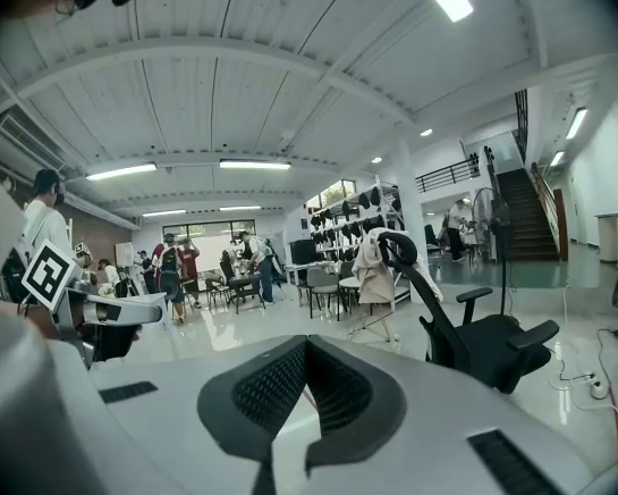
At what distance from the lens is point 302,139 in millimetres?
2563

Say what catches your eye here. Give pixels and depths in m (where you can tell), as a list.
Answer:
- beige garment (375,266): 0.739 m
- black office chair (482,344)

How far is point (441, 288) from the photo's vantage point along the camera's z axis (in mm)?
2197

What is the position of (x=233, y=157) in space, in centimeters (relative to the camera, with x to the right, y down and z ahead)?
(-133.8, -159.2, 269.1)

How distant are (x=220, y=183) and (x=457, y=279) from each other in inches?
204.72

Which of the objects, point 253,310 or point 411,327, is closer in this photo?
point 411,327

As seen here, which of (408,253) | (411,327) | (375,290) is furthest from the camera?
(411,327)

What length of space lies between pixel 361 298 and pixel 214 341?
2148 millimetres

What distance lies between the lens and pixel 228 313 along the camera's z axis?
9.810 feet

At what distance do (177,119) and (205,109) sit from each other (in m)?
0.425

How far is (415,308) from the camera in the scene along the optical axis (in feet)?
7.125

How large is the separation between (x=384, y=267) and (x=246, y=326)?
7.841 feet

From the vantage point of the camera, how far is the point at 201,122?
1.776 meters

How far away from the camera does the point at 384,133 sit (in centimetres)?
252.0

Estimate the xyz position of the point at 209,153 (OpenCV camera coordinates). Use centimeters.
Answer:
(-170.2, -160.2, 249.1)

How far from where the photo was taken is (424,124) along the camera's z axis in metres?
1.907

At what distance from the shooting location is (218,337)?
205.4 cm

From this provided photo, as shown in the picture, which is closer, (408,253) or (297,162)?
(408,253)
